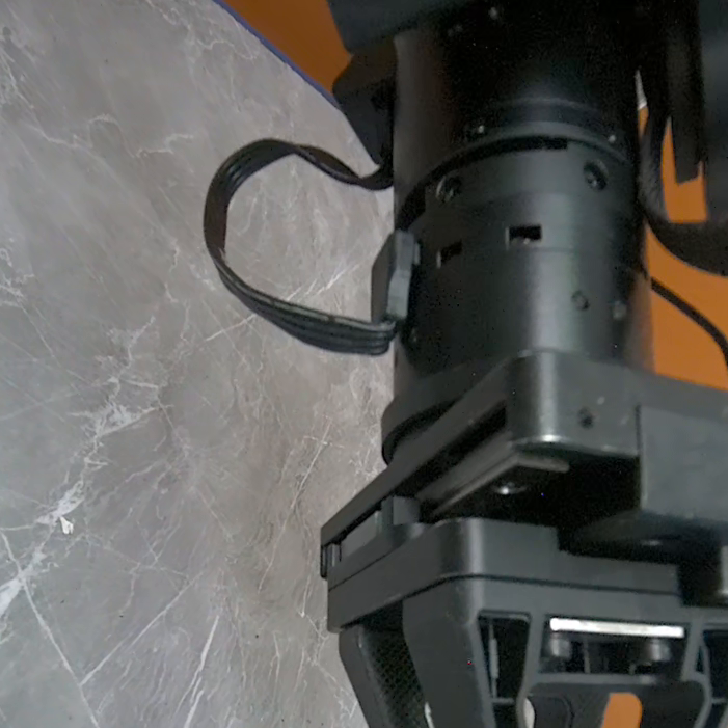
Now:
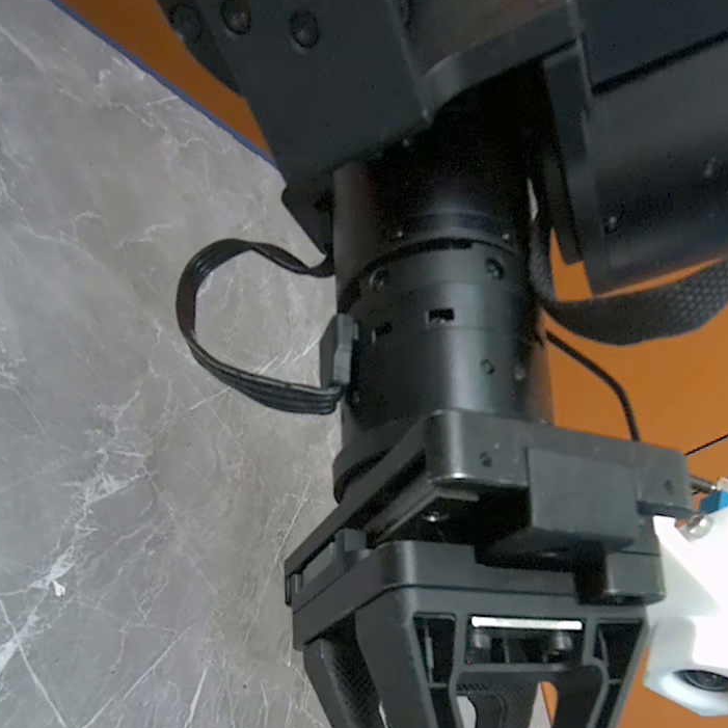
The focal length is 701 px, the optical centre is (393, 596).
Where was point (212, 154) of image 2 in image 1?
[238, 59]
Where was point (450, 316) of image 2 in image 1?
[536, 235]
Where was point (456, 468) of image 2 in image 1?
[546, 429]
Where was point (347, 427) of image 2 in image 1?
[401, 371]
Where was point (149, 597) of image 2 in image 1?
[160, 539]
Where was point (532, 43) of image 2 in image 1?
out of view
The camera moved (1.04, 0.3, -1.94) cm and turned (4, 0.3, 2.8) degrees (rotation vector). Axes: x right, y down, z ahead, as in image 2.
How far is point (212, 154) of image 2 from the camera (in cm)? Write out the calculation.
In image 1: (238, 59)
Lens distortion: small, but non-square pixels can throw off triangulation
Depth ≈ 57.0 cm
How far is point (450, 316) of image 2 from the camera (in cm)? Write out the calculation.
In image 1: (536, 235)
Lens distortion: small, but non-square pixels can throw off triangulation
Depth ≈ 16.2 cm
